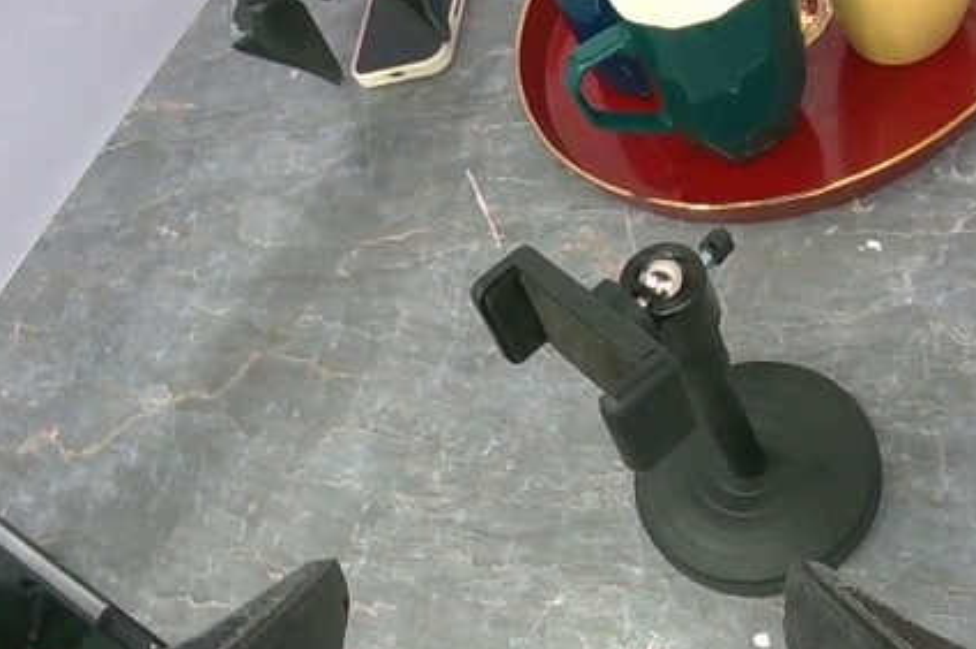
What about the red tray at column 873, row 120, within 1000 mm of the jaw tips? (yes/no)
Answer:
Yes.
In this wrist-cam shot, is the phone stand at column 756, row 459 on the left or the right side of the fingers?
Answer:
right
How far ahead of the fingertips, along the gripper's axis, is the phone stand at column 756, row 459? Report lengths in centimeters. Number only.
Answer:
16.9
